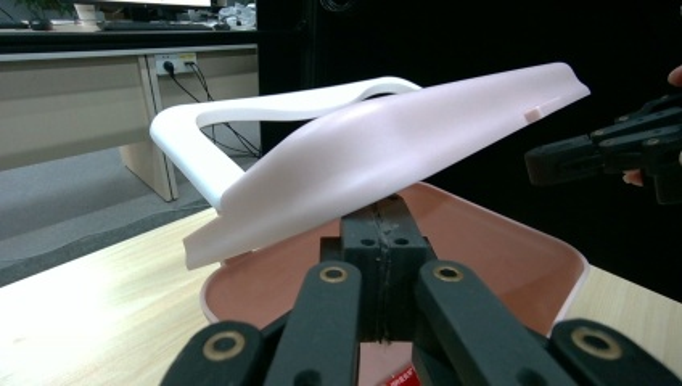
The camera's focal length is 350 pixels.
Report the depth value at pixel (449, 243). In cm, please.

32.0 cm

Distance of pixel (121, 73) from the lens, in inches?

53.6 in

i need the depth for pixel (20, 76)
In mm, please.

1173 mm

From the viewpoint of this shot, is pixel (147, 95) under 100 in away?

yes

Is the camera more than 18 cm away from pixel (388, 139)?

no

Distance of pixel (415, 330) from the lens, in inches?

3.1 in

